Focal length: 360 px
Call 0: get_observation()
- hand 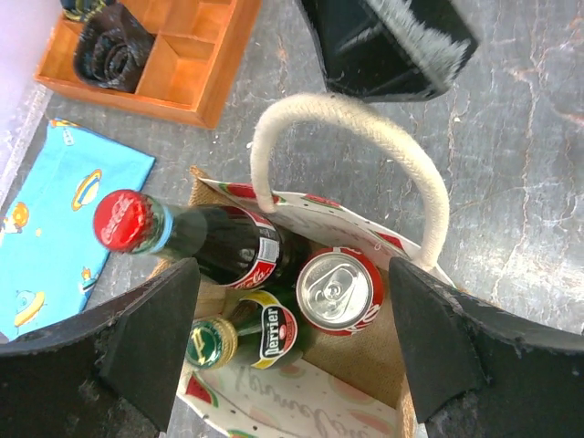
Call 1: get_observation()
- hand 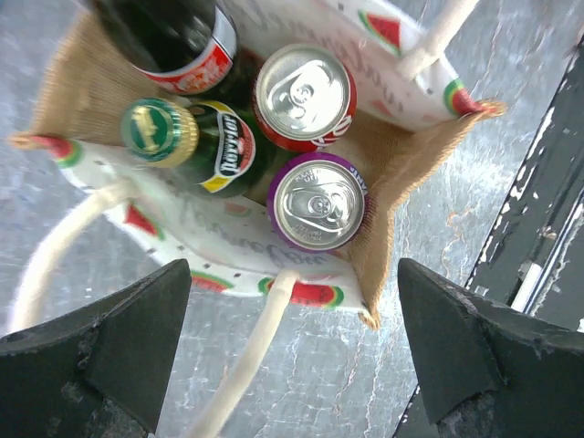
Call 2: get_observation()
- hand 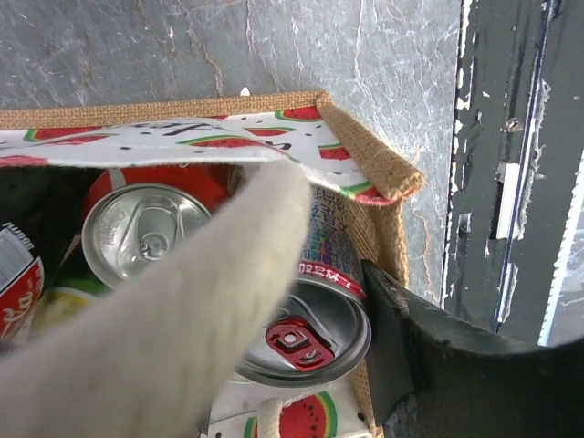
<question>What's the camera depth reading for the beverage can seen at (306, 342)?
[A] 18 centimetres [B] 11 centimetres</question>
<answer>[B] 11 centimetres</answer>
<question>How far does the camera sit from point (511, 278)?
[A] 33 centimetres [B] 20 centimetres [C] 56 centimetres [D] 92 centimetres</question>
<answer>[A] 33 centimetres</answer>
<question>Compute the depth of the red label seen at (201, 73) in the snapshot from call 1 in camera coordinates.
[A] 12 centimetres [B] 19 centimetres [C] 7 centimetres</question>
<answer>[B] 19 centimetres</answer>
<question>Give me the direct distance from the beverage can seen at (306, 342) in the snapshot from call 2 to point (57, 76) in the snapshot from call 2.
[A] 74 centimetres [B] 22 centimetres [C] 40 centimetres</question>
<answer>[B] 22 centimetres</answer>
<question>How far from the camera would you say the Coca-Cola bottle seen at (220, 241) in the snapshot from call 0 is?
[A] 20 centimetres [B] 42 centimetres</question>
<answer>[A] 20 centimetres</answer>
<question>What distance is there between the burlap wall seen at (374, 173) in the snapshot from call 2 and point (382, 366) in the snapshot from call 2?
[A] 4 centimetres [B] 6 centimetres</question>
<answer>[B] 6 centimetres</answer>
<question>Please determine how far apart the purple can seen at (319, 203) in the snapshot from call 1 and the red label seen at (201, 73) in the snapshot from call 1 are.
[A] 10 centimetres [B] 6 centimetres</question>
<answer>[A] 10 centimetres</answer>
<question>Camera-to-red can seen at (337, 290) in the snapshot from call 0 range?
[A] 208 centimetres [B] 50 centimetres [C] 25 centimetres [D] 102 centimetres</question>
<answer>[C] 25 centimetres</answer>
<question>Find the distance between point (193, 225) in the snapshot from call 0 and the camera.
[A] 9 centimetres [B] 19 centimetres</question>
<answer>[B] 19 centimetres</answer>
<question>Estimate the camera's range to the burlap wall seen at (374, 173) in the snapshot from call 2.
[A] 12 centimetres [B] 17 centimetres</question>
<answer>[A] 12 centimetres</answer>
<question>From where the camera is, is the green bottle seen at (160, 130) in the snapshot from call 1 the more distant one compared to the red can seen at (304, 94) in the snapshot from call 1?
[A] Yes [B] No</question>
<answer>[B] No</answer>
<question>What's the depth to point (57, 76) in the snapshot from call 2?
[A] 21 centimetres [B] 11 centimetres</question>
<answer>[A] 21 centimetres</answer>
